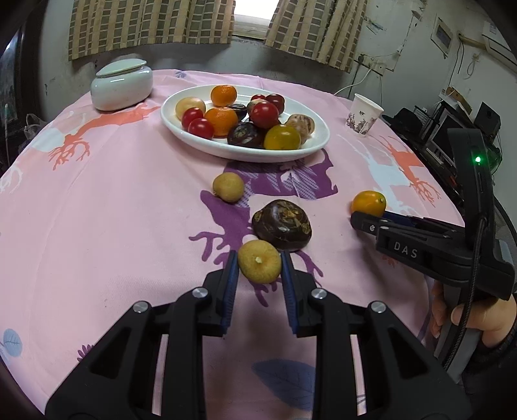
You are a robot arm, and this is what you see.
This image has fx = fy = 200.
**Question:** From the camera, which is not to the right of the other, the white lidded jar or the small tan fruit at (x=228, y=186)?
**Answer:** The white lidded jar.

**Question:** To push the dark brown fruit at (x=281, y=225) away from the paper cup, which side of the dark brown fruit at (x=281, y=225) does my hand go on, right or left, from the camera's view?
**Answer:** Right.

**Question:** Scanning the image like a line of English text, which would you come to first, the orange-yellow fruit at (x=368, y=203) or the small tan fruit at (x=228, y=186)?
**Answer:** The small tan fruit.

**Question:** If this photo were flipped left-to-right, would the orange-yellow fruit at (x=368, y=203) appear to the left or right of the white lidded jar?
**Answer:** Left.

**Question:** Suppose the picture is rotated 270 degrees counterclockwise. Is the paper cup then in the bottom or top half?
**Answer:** Bottom.

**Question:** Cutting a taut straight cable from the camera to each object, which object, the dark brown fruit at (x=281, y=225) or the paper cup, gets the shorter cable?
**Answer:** The dark brown fruit.

